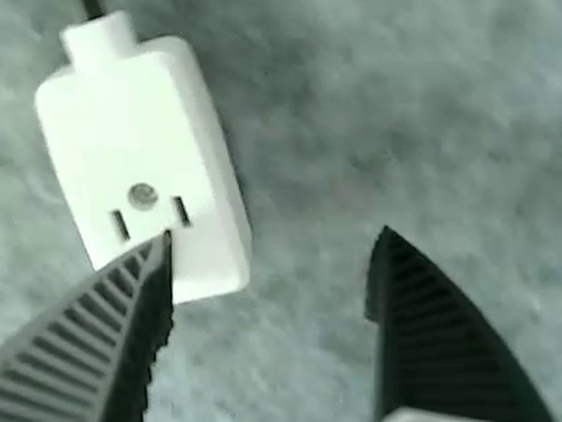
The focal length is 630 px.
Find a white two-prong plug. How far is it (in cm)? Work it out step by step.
Position in the image: (128, 116)
Endpoints: (99, 19), (182, 301)
Size in the image = √((182 - 99)² + (301 - 19)²) = 294 px
Real size ≈ 5.7 cm
Depth = focal length · real size / size in the image = 630 · 5.7 / 294 = 12.2 cm
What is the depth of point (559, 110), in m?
0.130
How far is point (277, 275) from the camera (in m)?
0.143
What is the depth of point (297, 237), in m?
0.140
